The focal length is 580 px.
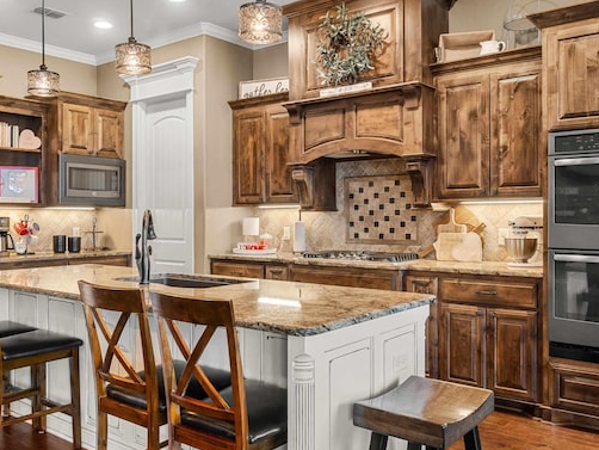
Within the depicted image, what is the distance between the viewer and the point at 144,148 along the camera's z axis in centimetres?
614

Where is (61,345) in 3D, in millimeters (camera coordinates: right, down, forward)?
(-1228, 620, 3008)

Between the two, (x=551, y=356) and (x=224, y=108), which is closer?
(x=551, y=356)

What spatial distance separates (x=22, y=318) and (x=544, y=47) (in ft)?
12.0

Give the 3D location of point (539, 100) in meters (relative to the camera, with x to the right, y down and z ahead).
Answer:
(1.61, -0.83, 3.92)

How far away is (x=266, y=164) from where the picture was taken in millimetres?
5499

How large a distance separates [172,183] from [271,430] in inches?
167

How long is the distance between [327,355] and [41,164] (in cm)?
479

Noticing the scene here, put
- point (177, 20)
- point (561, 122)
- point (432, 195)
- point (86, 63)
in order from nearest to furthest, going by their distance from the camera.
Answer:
1. point (561, 122)
2. point (432, 195)
3. point (177, 20)
4. point (86, 63)

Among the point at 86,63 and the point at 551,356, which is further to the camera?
the point at 86,63

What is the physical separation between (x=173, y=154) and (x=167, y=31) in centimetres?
121

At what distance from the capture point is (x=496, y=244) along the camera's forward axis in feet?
14.6

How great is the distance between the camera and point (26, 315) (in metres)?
3.58

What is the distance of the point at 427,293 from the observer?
4083mm

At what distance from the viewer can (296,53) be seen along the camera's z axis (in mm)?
4902

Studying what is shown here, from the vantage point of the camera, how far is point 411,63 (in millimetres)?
4306

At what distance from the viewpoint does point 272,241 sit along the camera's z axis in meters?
5.76

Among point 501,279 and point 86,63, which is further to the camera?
point 86,63

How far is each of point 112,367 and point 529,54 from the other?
3.26 meters

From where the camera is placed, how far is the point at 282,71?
5.72m

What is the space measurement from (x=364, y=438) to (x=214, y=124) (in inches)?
153

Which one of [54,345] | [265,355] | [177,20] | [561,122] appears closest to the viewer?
[265,355]

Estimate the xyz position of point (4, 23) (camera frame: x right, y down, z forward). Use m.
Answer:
(-2.75, -1.88, 5.32)
